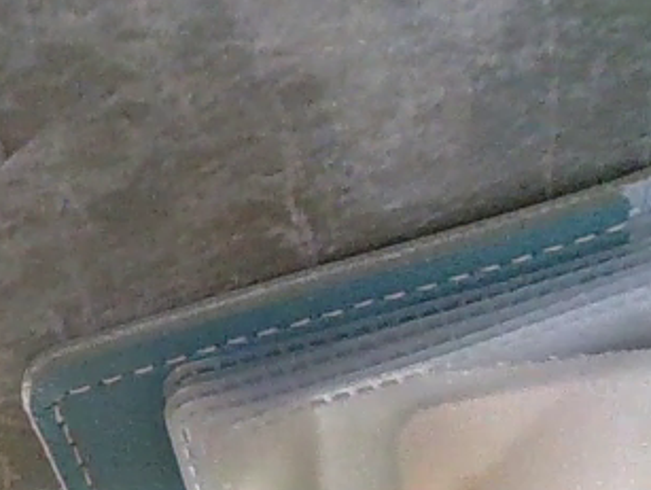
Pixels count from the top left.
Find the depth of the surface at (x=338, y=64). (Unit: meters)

Somewhere near 0.070 m.

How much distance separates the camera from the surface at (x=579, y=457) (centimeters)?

8.8 cm or so.

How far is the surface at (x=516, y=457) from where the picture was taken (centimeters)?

Roughly 8.6 cm.

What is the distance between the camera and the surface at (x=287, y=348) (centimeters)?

It's about 7.8 cm away.

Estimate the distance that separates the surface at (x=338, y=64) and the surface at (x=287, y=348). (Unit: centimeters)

2.6 cm

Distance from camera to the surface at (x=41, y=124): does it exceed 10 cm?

no

